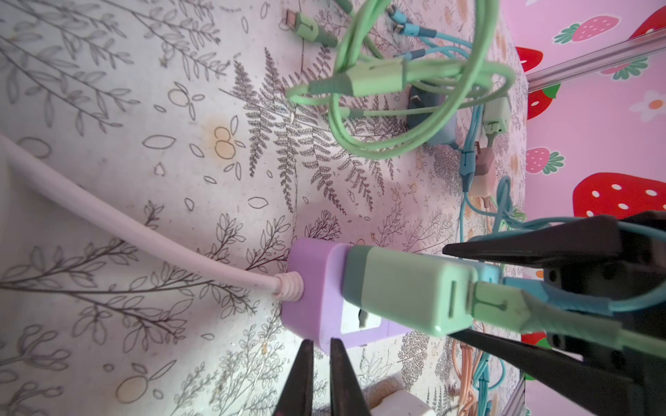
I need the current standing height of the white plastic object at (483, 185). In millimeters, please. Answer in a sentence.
As it sits, the white plastic object at (483, 185) is 28 millimetres tall.
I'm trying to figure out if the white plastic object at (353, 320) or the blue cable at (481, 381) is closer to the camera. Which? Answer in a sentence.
The nearer to the camera, of the white plastic object at (353, 320) and the blue cable at (481, 381), is the white plastic object.
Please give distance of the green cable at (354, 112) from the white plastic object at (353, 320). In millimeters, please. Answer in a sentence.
In the real scene, the green cable at (354, 112) and the white plastic object at (353, 320) are separated by 120 millimetres, point to point.
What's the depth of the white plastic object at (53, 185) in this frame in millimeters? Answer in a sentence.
The white plastic object at (53, 185) is at a depth of 71 millimetres.
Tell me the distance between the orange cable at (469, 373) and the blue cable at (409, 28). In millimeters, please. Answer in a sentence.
The actual distance between the orange cable at (469, 373) and the blue cable at (409, 28) is close to 337 millimetres.
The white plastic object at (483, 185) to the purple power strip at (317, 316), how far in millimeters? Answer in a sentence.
Measured point to point, the white plastic object at (483, 185) and the purple power strip at (317, 316) are 283 millimetres apart.
